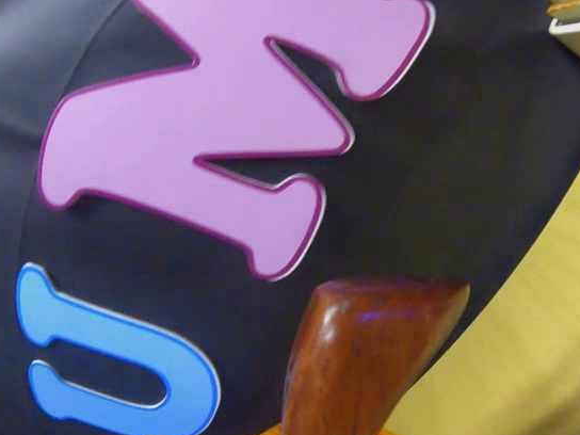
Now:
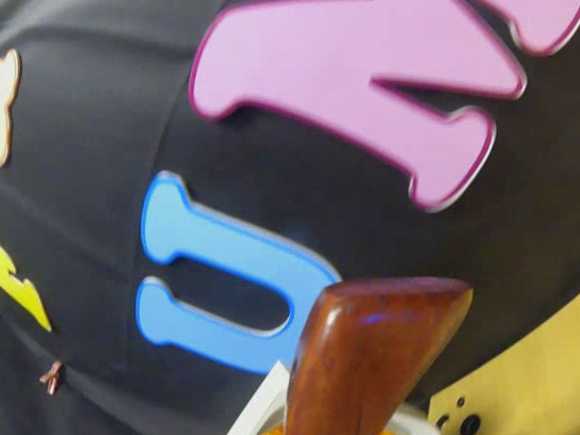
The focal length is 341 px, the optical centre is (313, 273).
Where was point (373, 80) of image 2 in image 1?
[197, 159]
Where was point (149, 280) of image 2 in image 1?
[36, 362]
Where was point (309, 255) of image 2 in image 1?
[169, 334]
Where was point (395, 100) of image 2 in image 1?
[220, 176]
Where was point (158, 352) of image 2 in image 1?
[61, 425]
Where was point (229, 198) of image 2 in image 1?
[86, 284]
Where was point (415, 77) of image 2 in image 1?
[236, 151]
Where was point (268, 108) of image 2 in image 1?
[106, 196]
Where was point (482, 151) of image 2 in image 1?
[315, 216]
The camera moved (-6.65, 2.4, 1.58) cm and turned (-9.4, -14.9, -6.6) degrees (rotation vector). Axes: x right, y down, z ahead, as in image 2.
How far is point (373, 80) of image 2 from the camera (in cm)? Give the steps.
Same point in image 1: (197, 159)
Lens distortion: too large to triangulate
Estimated depth ≈ 24.3 cm
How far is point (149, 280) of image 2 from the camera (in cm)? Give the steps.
Same point in image 1: (36, 362)
Lens distortion: too large to triangulate
Estimated depth ≈ 42.9 cm
